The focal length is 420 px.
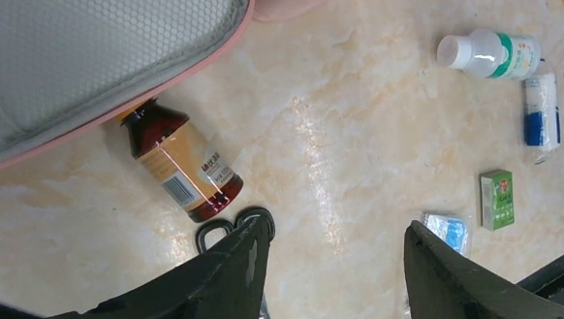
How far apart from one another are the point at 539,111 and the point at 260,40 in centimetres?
30.6

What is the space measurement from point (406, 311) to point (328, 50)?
0.262 meters

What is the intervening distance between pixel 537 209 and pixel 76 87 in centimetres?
47.7

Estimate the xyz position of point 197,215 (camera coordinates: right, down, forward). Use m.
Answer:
(-0.056, 0.038, 0.291)

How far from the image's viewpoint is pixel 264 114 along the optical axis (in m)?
0.338

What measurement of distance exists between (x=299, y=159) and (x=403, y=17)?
6.43 inches

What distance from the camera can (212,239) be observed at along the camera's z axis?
1.084ft

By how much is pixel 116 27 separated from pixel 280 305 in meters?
0.242

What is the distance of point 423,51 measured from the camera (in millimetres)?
387

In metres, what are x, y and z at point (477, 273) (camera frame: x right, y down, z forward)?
(0.044, 0.026, 0.089)

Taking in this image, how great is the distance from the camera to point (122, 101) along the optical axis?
0.847 feet

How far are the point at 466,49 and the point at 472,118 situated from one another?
8.4cm

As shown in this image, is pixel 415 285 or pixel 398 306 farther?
pixel 398 306

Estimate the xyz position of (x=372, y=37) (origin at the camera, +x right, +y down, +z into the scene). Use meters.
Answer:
(0.081, -0.108, 0.367)

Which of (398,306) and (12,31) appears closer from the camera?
(12,31)

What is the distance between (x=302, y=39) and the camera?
345 millimetres

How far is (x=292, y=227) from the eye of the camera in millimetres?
353

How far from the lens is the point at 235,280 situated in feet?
0.337

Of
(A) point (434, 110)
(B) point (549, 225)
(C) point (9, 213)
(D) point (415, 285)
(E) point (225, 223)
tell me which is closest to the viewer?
(D) point (415, 285)

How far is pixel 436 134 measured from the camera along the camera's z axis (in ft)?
1.310

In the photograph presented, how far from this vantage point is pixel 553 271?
483 mm

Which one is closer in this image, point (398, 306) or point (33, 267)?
point (33, 267)

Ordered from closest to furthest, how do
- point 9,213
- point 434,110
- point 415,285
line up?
point 415,285
point 9,213
point 434,110
